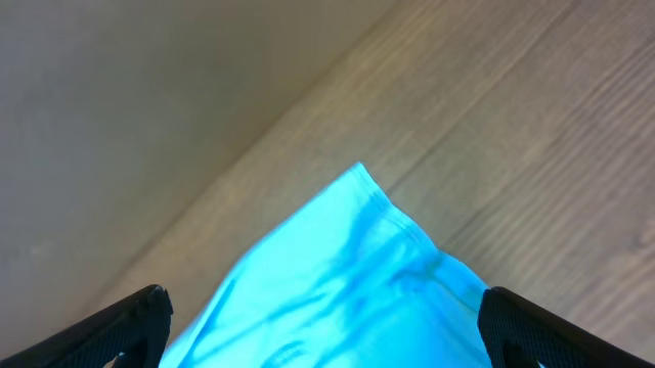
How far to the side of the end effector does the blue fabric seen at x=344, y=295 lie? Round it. right: 0.02 metres
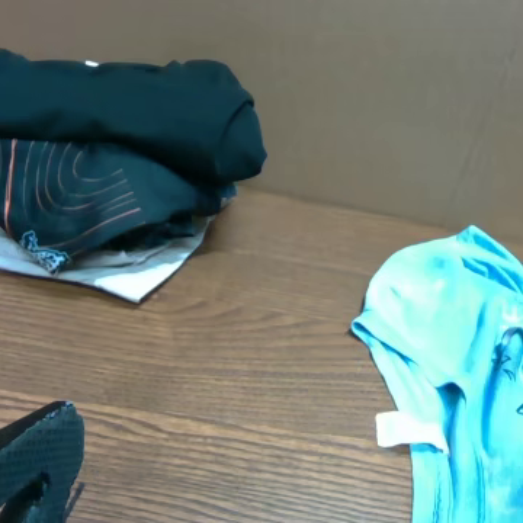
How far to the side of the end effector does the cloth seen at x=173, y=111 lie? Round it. left: 0.11 metres
